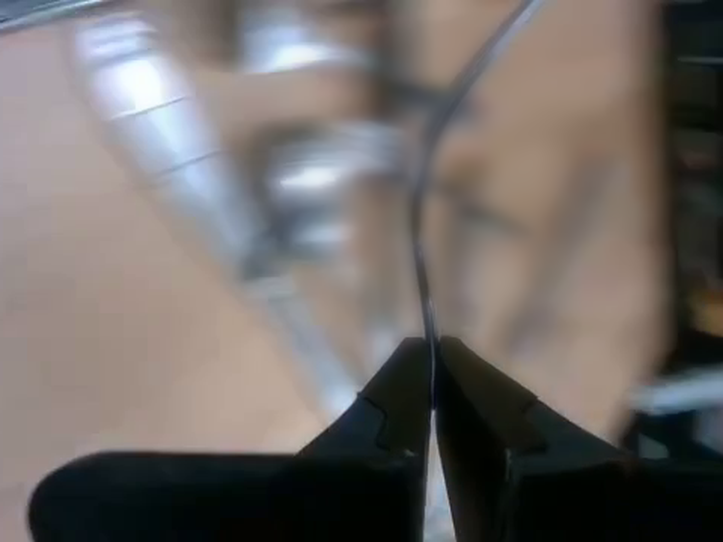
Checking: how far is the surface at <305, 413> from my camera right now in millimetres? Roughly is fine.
218
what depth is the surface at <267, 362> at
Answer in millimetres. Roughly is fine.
203
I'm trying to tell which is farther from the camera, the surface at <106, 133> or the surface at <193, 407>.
surface at <193, 407>
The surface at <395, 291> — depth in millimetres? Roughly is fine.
254
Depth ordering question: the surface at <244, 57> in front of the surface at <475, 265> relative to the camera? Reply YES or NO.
YES
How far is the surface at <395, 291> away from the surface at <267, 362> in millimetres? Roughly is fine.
81
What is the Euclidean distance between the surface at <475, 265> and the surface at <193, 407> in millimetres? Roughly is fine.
188
